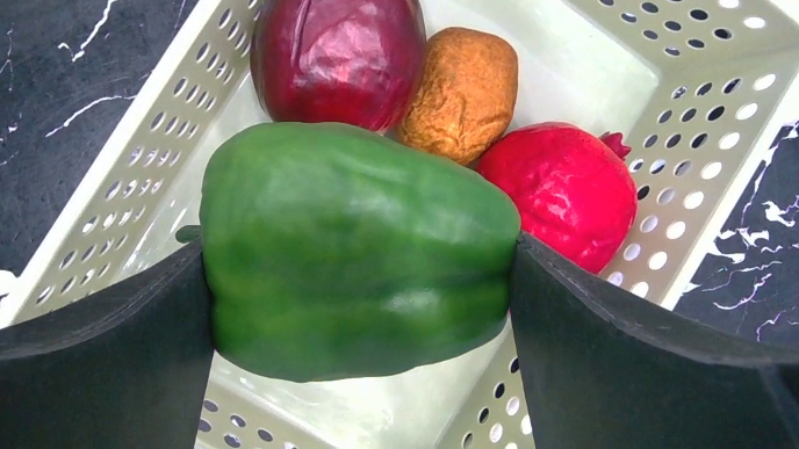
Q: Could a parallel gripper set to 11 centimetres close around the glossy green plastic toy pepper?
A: yes
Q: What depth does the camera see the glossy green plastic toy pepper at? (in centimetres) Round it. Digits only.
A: 12
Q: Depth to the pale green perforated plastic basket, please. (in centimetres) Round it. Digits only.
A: 26
